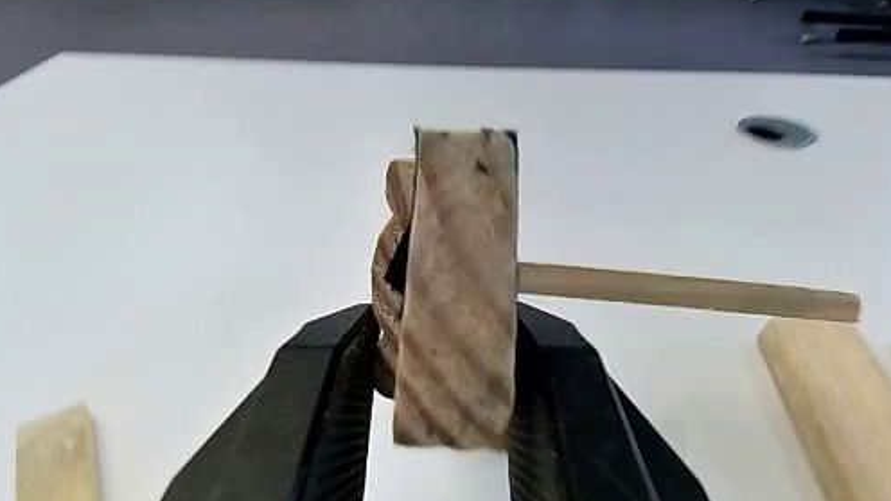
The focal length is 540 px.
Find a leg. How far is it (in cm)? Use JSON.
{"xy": [455, 243], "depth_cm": 7.7}
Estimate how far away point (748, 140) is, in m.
0.394
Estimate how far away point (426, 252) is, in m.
0.077
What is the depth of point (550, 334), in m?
0.082
